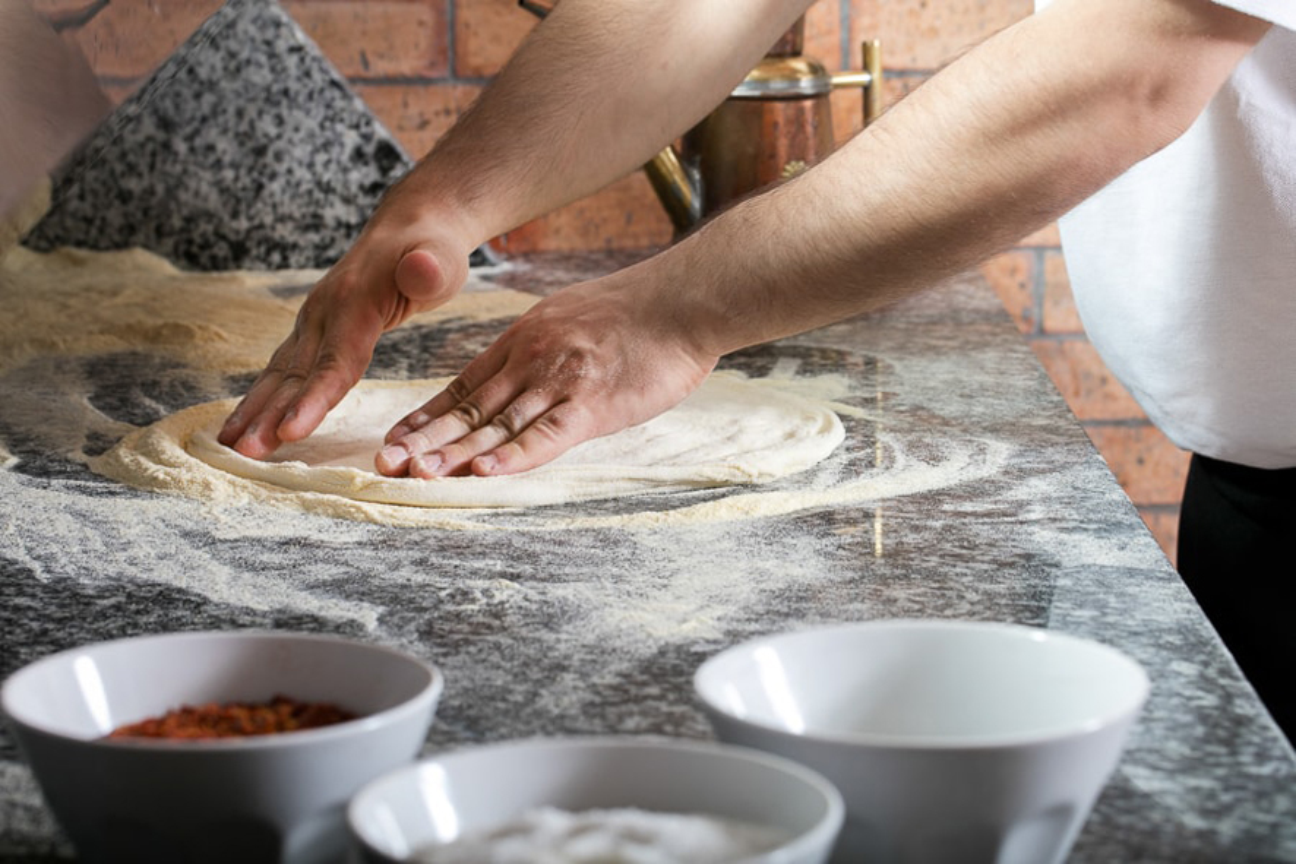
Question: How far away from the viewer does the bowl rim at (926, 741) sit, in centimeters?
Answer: 74.0

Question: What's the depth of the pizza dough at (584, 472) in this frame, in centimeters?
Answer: 113.8

